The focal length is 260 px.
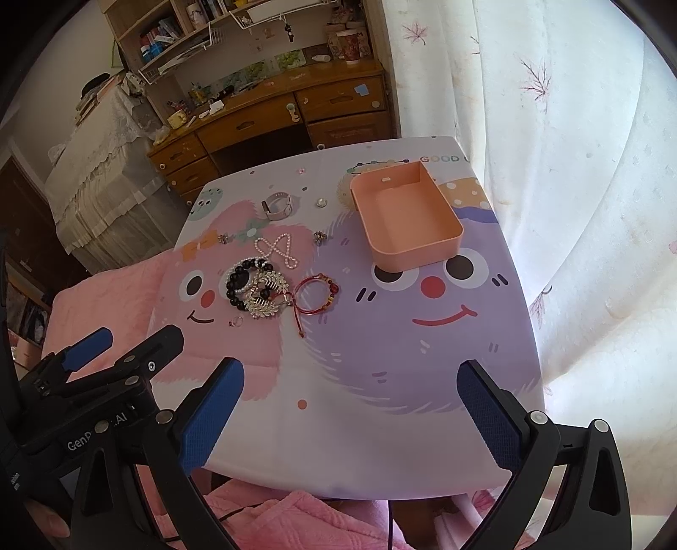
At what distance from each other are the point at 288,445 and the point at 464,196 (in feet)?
1.635

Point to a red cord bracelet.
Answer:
[315,294]

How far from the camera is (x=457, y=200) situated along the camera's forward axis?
1.395 feet

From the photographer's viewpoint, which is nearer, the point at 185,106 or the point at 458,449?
the point at 458,449

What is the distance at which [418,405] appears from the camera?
0.290m

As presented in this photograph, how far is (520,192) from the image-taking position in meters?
0.303

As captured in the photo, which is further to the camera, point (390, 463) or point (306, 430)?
point (306, 430)

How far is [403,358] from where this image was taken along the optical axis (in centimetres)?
32.2

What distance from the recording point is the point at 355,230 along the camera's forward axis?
433mm

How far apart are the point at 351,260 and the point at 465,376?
1.058ft

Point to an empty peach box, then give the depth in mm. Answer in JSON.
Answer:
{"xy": [406, 217], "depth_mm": 422}

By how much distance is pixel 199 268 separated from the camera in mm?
476

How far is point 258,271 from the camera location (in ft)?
1.413

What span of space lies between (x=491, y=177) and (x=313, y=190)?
0.344 metres

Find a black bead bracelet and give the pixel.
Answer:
[237,283]

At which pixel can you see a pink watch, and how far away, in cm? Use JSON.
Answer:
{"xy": [277, 206], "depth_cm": 50.5}

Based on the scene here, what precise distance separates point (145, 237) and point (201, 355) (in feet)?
4.973

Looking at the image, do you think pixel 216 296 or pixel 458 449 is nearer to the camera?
pixel 458 449

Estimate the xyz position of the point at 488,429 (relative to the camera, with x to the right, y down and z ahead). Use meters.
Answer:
(0.051, 0.051, 0.075)

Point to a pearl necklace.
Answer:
(277,249)

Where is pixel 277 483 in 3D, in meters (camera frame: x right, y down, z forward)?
(-0.097, 0.260, 0.268)

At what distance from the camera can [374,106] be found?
0.857 metres
